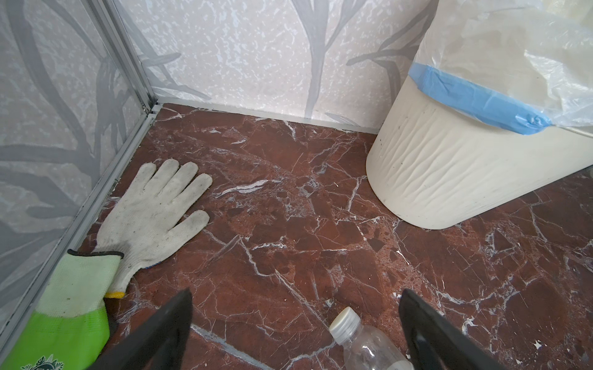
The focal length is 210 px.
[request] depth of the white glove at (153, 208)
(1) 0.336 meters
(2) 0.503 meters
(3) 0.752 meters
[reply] 1
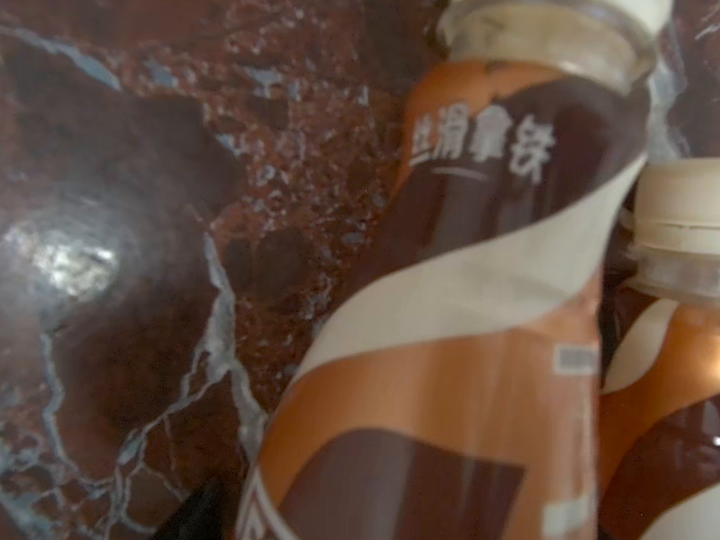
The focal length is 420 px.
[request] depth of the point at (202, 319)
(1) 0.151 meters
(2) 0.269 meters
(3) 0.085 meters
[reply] 3
